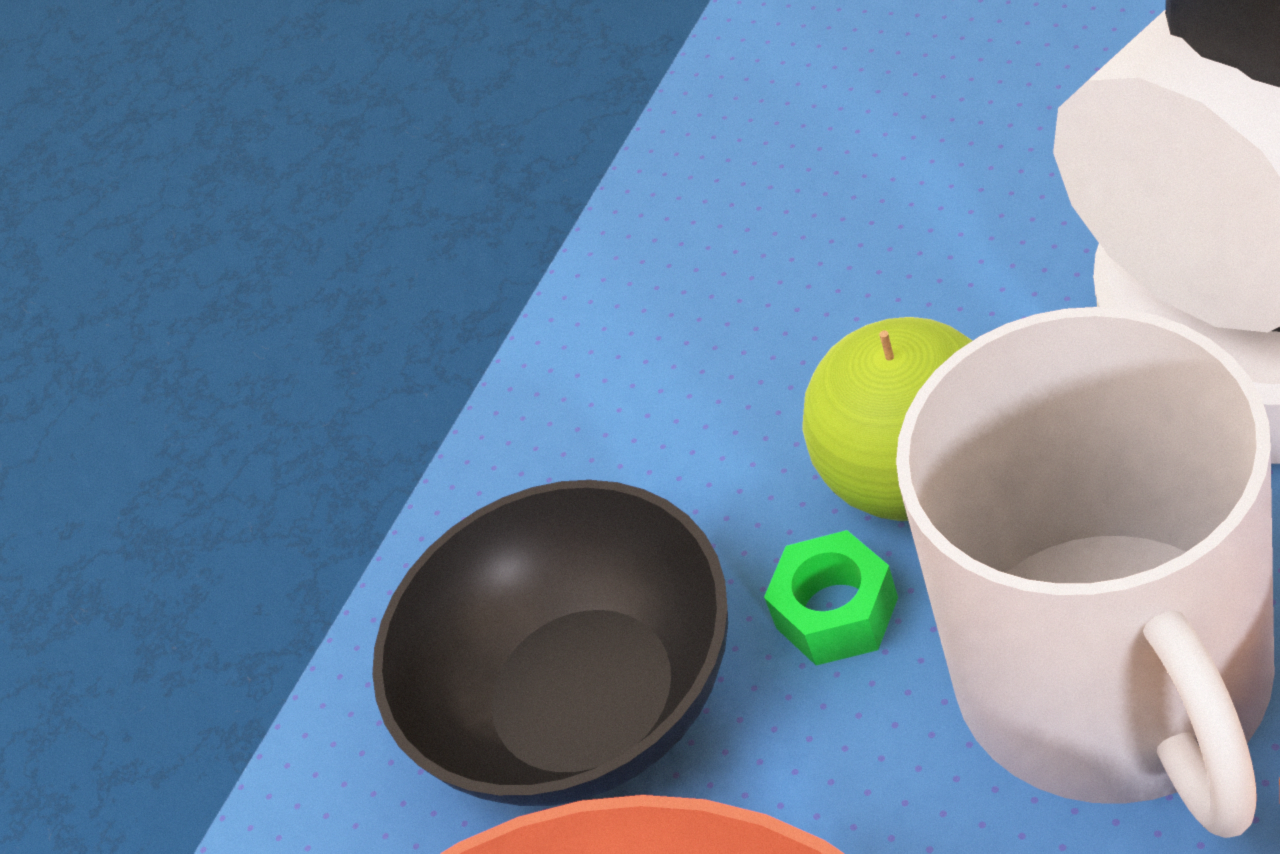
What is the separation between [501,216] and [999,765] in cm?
142.9

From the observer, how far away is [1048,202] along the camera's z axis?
61.9 centimetres

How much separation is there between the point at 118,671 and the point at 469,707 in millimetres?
1161

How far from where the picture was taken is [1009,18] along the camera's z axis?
26.95 inches

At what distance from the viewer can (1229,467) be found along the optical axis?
46.2 centimetres

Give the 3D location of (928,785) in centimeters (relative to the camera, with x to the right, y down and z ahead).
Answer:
(7.8, 9.7, 49.5)

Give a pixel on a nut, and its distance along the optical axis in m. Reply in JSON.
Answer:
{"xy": [822, 572], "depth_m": 0.539}

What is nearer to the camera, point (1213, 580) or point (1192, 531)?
point (1213, 580)

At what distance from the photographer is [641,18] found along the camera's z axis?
6.614 ft

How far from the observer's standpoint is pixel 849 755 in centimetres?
50.7

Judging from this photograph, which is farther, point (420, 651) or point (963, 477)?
point (420, 651)

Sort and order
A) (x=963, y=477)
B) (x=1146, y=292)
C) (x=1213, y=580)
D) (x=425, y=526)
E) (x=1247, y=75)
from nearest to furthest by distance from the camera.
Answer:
(x=1213, y=580) → (x=1247, y=75) → (x=963, y=477) → (x=1146, y=292) → (x=425, y=526)

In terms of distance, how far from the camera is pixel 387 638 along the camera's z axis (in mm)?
530

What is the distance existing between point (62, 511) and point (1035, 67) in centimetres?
132.6

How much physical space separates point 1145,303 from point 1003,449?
8.0cm

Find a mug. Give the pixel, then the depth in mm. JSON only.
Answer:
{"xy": [1094, 499], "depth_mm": 512}

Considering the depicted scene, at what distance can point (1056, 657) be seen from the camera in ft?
1.402

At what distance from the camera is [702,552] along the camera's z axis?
51.9 centimetres

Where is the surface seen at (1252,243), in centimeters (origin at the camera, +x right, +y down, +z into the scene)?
(15.6, -4.7, 46.6)
